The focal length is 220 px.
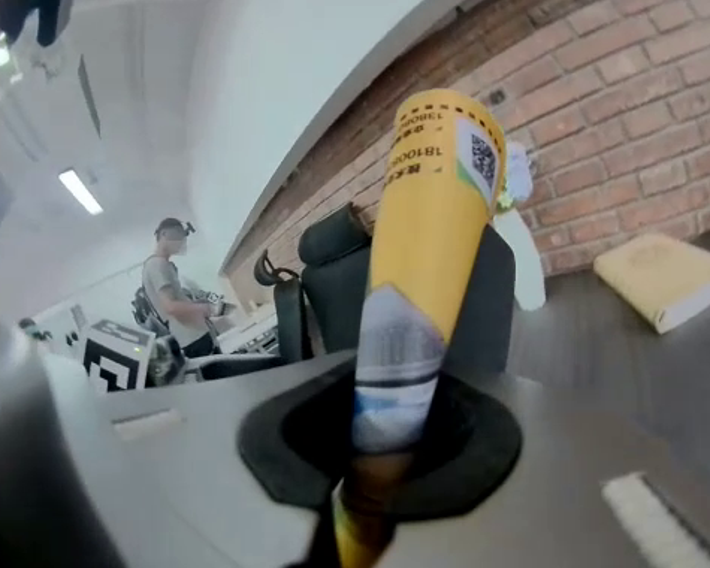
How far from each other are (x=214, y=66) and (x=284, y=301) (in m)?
1.388

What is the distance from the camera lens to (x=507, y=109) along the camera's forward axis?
12.69 inches

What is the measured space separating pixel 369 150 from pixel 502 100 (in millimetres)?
425

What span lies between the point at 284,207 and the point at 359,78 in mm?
871

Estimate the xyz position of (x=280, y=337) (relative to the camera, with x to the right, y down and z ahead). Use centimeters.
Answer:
(-41.1, 29.6, 125.2)

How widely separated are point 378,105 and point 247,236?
1.758 m

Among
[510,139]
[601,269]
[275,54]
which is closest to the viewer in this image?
[601,269]

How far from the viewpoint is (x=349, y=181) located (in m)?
0.772

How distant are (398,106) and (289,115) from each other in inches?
14.87

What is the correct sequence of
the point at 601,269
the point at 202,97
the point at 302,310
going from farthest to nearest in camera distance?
the point at 202,97 → the point at 302,310 → the point at 601,269

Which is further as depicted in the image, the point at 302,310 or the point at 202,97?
the point at 202,97

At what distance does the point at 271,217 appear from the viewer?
1.393 meters

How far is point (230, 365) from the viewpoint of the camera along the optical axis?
0.250 metres

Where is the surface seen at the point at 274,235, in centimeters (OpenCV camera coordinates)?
(-55.3, -31.4, 148.7)

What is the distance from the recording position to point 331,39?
37.1 cm

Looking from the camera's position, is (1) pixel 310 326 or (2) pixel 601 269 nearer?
(2) pixel 601 269

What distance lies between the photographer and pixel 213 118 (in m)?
1.085

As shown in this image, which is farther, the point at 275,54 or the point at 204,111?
the point at 204,111

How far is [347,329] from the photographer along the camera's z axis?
0.876 metres

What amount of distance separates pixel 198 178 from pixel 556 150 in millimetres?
2642

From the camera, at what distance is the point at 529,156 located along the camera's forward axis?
1.129 ft

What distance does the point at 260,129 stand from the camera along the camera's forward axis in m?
0.773

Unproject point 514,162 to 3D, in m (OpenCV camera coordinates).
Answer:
(0.248, -0.184, 0.261)
